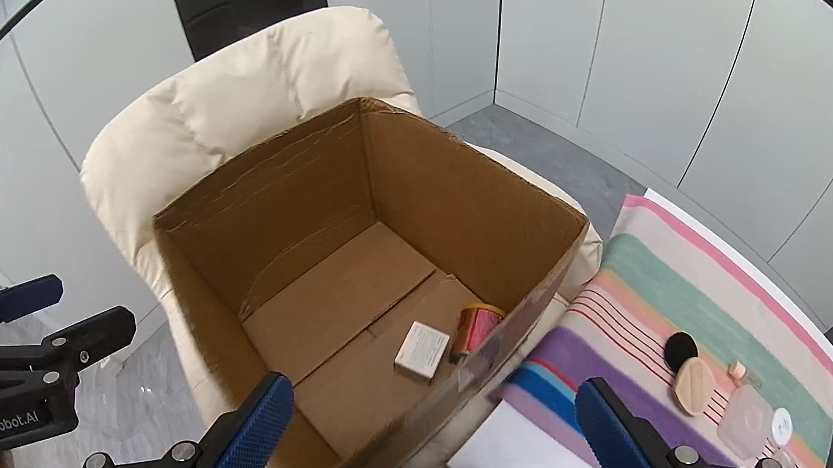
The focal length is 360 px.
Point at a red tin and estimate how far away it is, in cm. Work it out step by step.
Position in the image: (476, 326)
Opposite edges: (451, 348), (490, 305)
Size in the image = sqrt((490 - 451)^2 + (348 - 305)^2) = 58 px
Actual size: about 6.5 cm
Depth = focal length * actual size / size in the image = 360 * 6.5 / 58 = 40.3 cm
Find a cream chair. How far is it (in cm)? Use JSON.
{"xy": [246, 87], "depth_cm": 39.6}
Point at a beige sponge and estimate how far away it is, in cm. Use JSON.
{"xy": [695, 387], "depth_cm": 32.0}
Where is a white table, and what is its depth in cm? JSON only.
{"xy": [545, 461], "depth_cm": 31.5}
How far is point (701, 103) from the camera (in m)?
0.780
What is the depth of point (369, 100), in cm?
36.3
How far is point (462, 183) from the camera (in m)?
0.343
